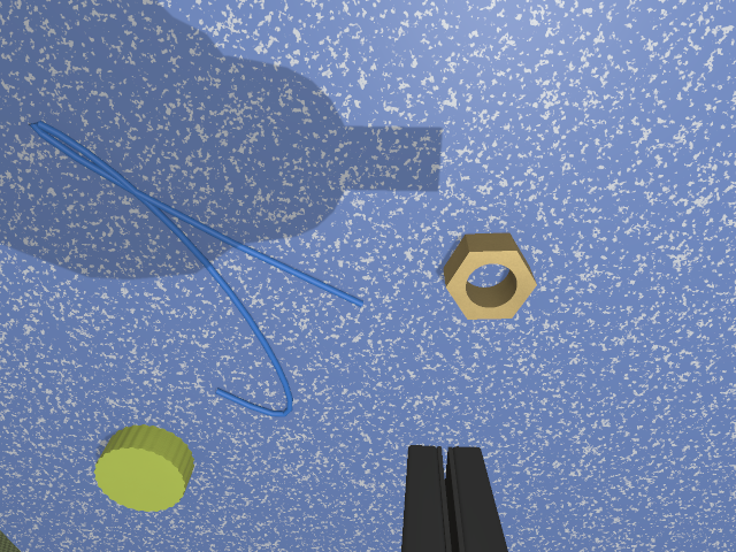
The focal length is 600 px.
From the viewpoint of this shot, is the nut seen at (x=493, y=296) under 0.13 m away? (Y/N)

N.

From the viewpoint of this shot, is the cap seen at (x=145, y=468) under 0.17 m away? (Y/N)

N.

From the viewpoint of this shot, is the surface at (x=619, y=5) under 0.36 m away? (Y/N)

Y.

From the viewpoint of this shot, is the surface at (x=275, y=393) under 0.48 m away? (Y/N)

Y.

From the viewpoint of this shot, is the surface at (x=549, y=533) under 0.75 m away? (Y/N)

Y.

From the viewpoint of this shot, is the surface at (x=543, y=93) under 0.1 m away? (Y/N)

N.

